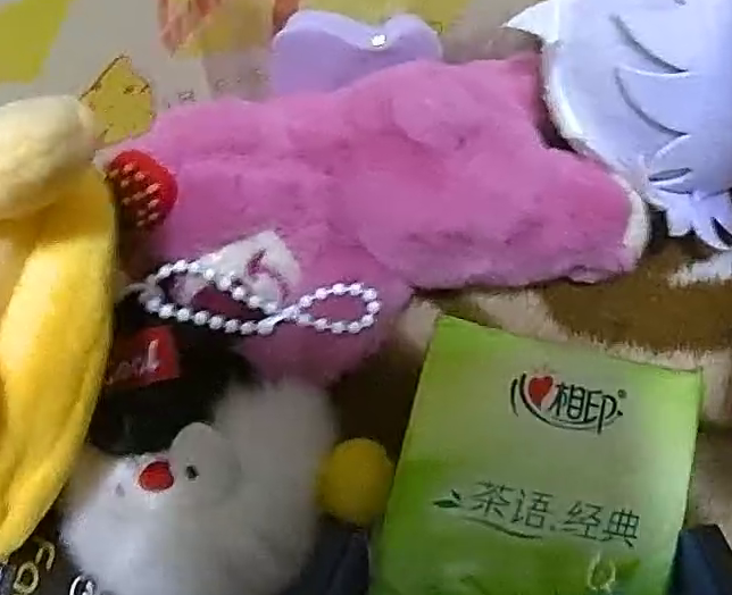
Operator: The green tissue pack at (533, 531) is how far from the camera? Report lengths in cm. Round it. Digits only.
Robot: 11
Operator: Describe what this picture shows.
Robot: Several soft toys, including pink, yellow and white ones, lie close together with a green packet and a pale purple item on a patterned surface.
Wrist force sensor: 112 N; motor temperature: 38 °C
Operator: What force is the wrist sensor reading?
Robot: 112 N
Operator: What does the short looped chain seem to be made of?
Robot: Small white beads
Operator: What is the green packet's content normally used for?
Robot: Wiping hands or face
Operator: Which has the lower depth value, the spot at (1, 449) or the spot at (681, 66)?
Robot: spot at (1, 449)
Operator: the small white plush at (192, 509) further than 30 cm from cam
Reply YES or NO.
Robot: NO
